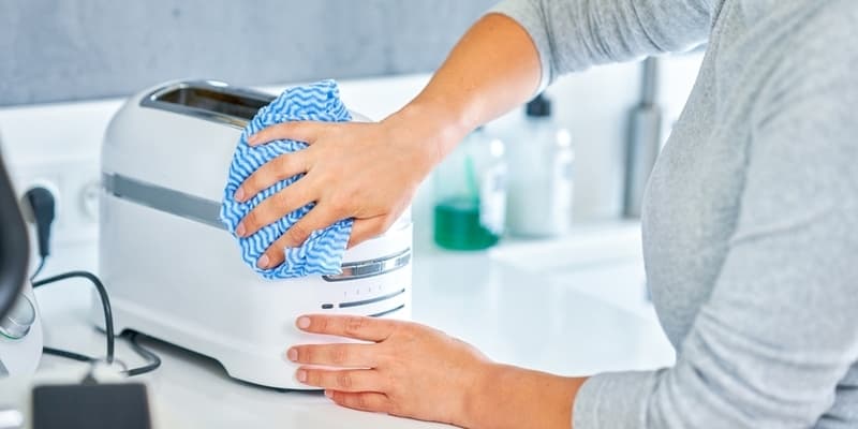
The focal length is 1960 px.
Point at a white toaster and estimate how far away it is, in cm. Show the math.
Location: (201, 254)
Opposite edges: (106, 134), (323, 342)
Size in pixels = sqrt((323 - 106)^2 + (342 - 134)^2) = 301 px
Actual size: about 27.1 cm
Distance from the camera = focal length * actual size / size in pixels = 1960 * 27.1 / 301 = 176.5 cm
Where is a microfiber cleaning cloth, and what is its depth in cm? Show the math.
Location: (257, 156)
Opposite edges: (283, 278), (290, 89)
Size in pixels = sqrt((290 - 283)^2 + (278 - 89)^2) = 189 px
Actual size: about 16.2 cm
Distance from the camera = focal length * actual size / size in pixels = 1960 * 16.2 / 189 = 168.0 cm
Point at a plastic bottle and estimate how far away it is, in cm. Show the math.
Location: (541, 175)
Opposite edges: (538, 236), (542, 94)
Size in pixels = sqrt((542 - 538)^2 + (236 - 94)^2) = 142 px
Actual size: about 16.3 cm
Distance from the camera = focal length * actual size / size in pixels = 1960 * 16.3 / 142 = 225.0 cm
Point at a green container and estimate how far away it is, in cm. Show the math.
Location: (471, 194)
Opposite edges: (461, 249), (481, 130)
Size in pixels = sqrt((481 - 461)^2 + (249 - 130)^2) = 121 px
Actual size: about 13.6 cm
Distance from the camera = focal length * actual size / size in pixels = 1960 * 13.6 / 121 = 220.3 cm
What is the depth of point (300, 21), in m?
2.154
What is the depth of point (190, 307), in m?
1.784
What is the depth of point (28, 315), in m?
1.740
